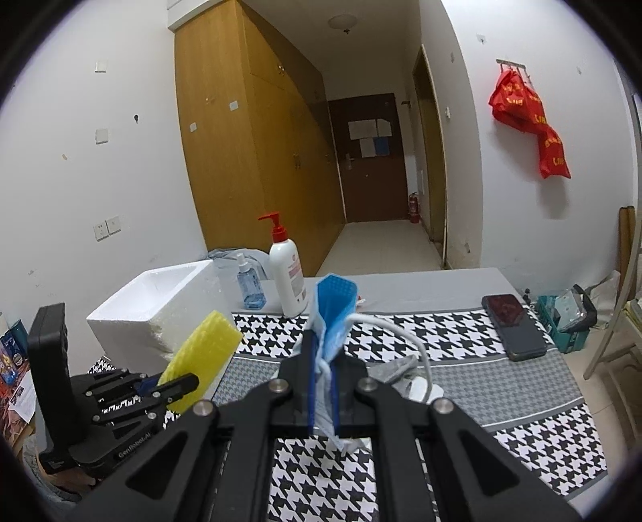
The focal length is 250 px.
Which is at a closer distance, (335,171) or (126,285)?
(126,285)

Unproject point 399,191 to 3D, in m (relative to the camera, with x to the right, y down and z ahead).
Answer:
(1.208, -1.272, 3.543)

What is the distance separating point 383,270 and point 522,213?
4.596ft

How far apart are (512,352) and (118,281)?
61.28 inches

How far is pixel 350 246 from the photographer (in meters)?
2.973

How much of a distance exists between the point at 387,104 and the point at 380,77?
0.480 metres

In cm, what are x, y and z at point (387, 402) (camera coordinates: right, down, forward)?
(2.1, 4.1, 6.9)

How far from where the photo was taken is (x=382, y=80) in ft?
9.142

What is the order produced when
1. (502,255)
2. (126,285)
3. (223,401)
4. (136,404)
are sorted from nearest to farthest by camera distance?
(136,404), (223,401), (126,285), (502,255)

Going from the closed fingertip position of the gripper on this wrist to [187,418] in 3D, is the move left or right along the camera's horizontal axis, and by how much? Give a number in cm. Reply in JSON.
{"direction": "left", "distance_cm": 4.2}

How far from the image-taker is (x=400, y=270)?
2.196 m

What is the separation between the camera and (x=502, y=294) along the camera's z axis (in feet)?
1.250

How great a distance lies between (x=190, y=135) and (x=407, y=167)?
3.057 metres

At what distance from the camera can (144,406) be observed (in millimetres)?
134

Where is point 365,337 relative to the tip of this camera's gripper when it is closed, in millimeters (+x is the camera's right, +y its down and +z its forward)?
(71, 67, 259)

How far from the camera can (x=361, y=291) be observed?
1.708 ft

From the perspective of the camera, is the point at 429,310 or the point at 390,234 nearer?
the point at 429,310

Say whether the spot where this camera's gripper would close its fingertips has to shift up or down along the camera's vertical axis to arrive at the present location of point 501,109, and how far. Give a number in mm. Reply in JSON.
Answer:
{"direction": "up", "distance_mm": 813}

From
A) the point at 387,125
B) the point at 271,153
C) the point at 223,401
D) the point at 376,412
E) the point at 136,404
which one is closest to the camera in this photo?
the point at 376,412

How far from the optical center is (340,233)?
3.500 meters

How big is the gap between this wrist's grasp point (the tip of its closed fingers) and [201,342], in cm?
12.7

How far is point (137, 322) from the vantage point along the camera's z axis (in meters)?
0.219

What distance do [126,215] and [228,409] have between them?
58.58 inches

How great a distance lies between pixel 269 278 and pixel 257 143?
0.871 m

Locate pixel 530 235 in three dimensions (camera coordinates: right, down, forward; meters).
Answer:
(1.196, -0.217, 1.019)

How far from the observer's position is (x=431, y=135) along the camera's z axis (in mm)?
2158

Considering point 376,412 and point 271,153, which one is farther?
point 271,153
